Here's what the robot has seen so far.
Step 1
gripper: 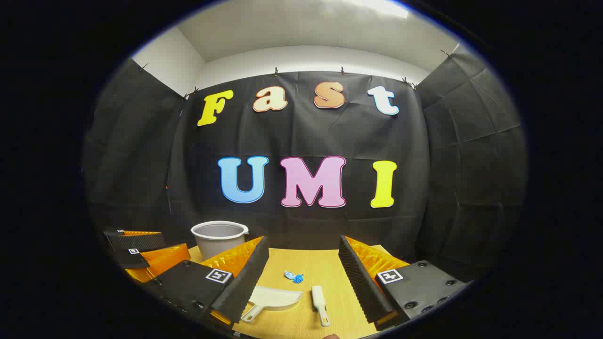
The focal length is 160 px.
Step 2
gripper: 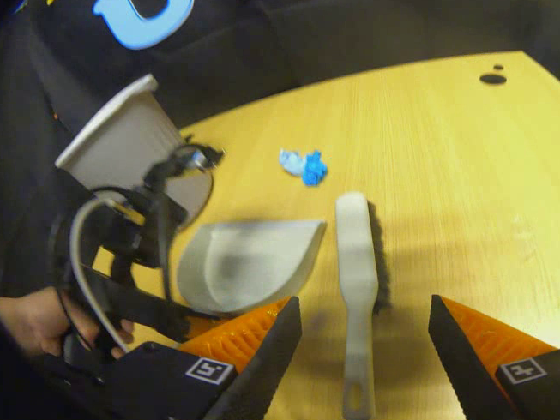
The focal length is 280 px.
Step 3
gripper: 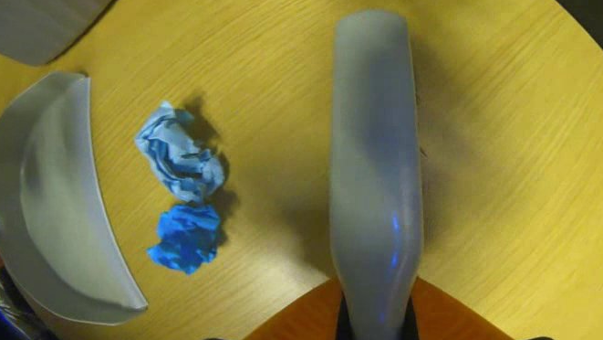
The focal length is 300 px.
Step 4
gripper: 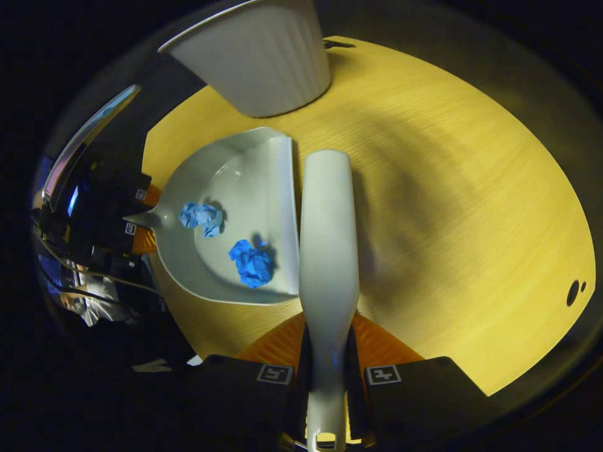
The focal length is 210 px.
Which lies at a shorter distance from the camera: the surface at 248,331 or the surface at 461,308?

The surface at 461,308

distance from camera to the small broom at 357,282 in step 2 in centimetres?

22.3 centimeters

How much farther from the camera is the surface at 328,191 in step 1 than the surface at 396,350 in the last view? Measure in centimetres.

71.6 centimeters

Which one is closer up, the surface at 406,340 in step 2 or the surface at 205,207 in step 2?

The surface at 406,340 in step 2

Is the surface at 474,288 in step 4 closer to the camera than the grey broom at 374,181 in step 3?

No

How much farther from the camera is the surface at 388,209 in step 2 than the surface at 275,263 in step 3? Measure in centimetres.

15.2 centimeters

